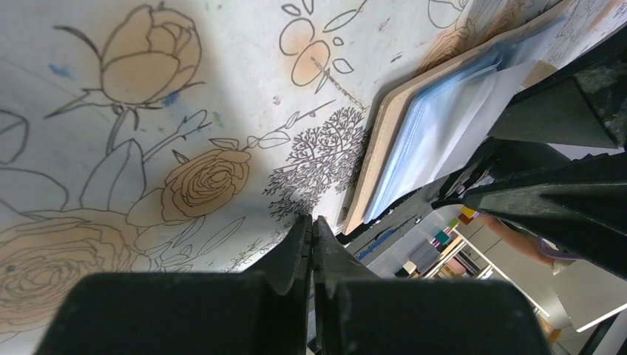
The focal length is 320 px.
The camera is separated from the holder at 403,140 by 13.8 cm.
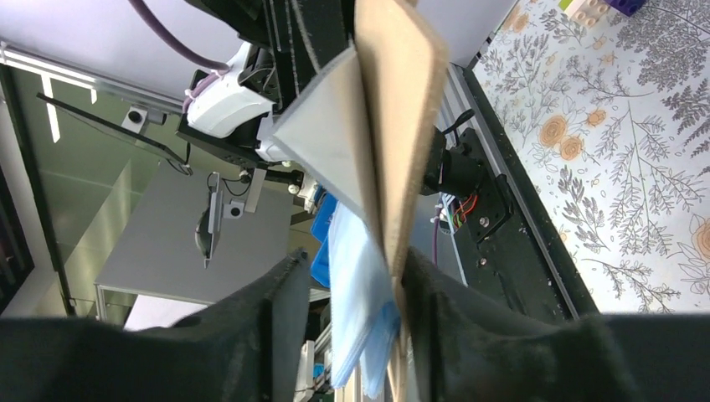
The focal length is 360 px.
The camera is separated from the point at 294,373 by 9.8 cm.
